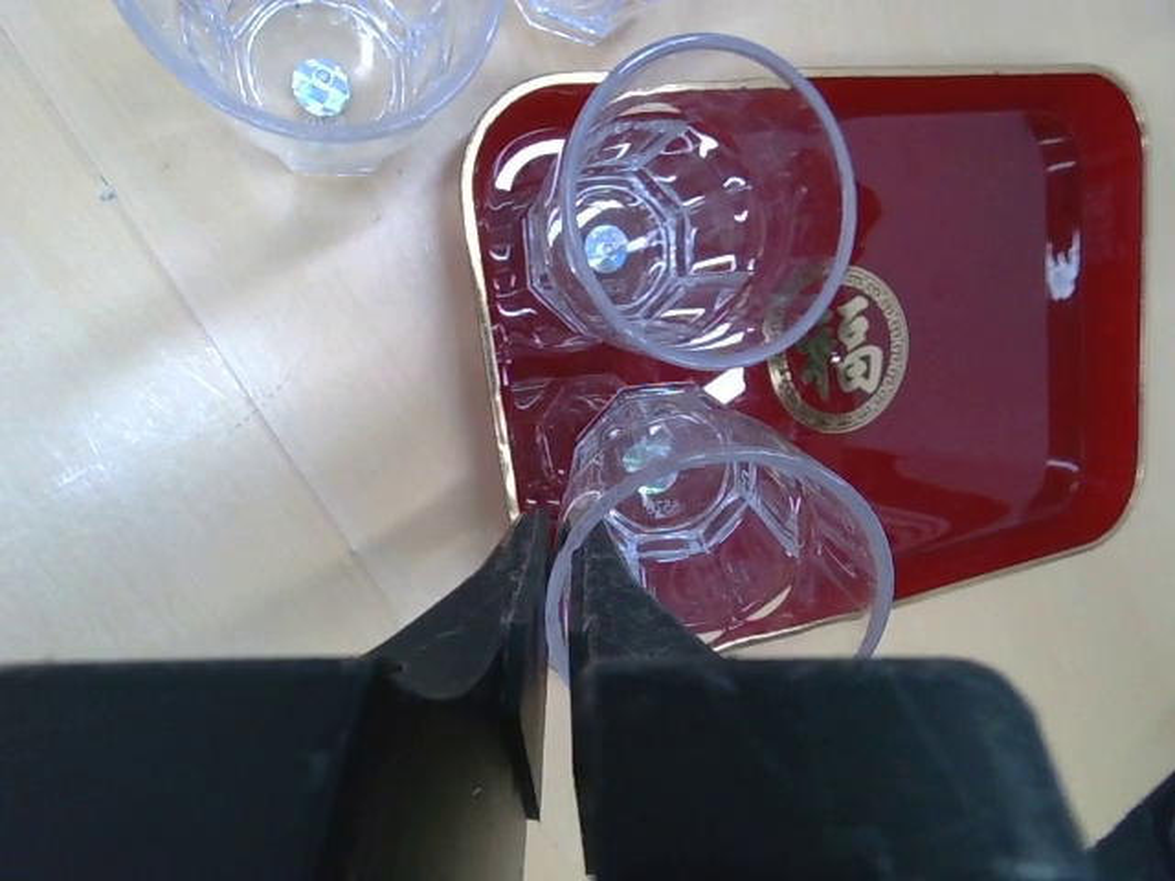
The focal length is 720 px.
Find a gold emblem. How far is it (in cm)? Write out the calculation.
Location: (841, 375)
Edge pixels: (796, 420), (898, 304)
Size in pixels = sqrt((898 - 796)^2 + (420 - 304)^2) = 154 px
Physical size: about 5.4 cm
Distance from the camera = focal length * physical size / size in pixels = 720 * 5.4 / 154 = 25.2 cm
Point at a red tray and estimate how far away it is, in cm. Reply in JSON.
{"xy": [984, 435], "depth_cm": 26.1}
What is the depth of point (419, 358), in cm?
19.6
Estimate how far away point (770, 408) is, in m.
0.23
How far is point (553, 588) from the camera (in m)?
0.10
